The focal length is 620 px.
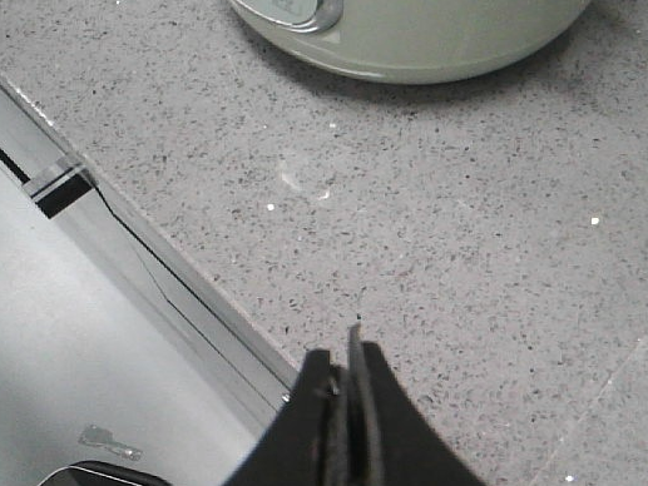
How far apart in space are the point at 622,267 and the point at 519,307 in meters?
0.06

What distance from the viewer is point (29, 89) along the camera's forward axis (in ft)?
1.19

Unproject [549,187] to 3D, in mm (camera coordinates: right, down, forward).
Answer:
(121, -30, 329)

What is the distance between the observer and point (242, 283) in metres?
0.30

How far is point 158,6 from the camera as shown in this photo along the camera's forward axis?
1.286ft

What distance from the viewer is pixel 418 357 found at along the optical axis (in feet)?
0.94

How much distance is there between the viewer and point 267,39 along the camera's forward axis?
34.3 centimetres

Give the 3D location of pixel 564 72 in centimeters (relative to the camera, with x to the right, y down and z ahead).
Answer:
(14.3, -10.2, 36.6)

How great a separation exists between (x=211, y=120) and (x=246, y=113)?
0.02 m

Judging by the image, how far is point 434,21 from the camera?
296mm

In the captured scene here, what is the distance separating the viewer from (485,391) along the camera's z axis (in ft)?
0.92

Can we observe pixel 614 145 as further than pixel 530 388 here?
Yes

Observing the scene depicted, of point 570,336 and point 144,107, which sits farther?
point 144,107

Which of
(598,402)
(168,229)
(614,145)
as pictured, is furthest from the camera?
(614,145)

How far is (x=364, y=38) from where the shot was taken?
1.012 ft

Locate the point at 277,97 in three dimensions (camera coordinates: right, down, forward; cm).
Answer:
(-2.7, -8.5, 35.8)

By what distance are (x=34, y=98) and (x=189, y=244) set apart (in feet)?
0.45

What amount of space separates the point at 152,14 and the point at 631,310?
32.3 cm

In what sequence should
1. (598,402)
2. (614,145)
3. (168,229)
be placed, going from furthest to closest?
(614,145), (168,229), (598,402)

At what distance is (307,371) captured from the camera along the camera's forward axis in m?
0.10

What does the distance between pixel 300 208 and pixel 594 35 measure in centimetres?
21.8

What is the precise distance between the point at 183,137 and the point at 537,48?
0.665 ft

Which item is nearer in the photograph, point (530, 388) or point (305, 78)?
point (530, 388)
